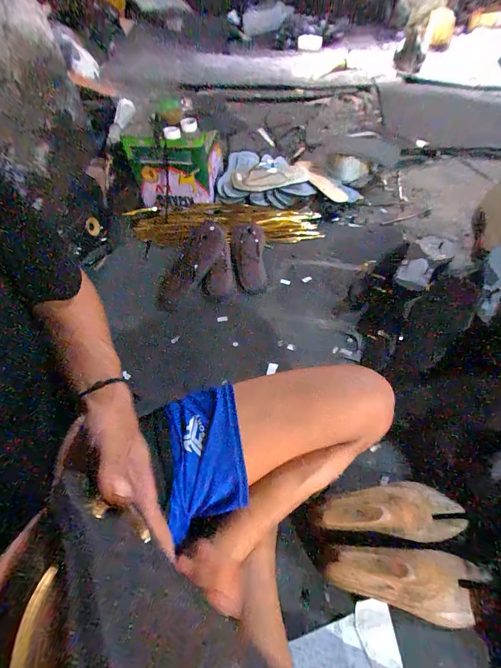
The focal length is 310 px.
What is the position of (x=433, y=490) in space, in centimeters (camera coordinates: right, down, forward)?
(30.2, 25.8, 50.9)

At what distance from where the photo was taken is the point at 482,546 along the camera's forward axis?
468mm

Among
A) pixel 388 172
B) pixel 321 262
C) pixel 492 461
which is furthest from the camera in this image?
pixel 388 172

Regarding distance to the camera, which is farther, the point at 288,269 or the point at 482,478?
the point at 288,269

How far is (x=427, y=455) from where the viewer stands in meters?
0.53

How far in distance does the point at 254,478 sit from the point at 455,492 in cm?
34.2

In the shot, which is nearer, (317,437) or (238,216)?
(317,437)

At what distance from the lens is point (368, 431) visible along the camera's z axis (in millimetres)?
415

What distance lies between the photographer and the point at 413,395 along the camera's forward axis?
0.56 metres

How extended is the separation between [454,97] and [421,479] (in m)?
1.69

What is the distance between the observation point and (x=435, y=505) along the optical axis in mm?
494

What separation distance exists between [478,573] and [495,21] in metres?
2.27

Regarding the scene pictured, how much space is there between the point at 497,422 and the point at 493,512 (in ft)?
0.44

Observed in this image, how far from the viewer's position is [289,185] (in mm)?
967

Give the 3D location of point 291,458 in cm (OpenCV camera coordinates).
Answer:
(5.8, 17.3, 42.9)

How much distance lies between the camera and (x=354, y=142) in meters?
1.24

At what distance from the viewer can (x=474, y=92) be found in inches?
54.46

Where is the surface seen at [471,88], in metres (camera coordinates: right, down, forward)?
(0.999, -1.111, 1.392)

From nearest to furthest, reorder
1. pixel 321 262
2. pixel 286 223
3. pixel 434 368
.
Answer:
pixel 434 368 → pixel 321 262 → pixel 286 223

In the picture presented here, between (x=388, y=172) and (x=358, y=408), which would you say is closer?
(x=358, y=408)

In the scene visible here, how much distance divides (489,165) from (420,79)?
86.8 centimetres

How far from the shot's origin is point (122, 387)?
29.6 cm

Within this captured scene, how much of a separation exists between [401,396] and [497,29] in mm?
2056
